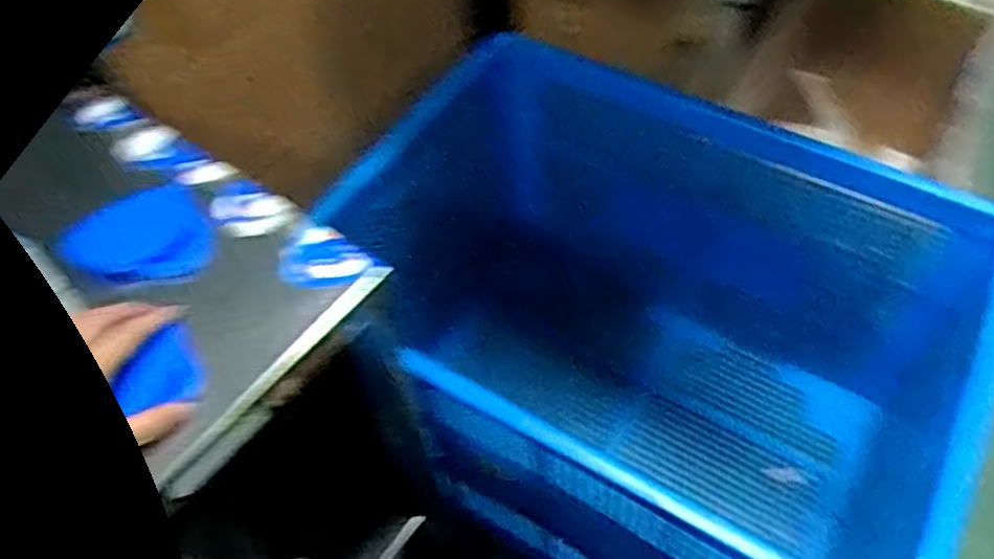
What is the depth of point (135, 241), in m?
0.597
